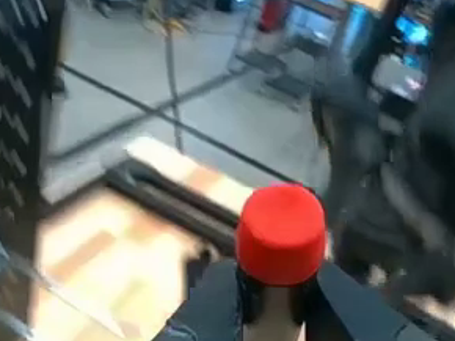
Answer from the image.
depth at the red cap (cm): 9
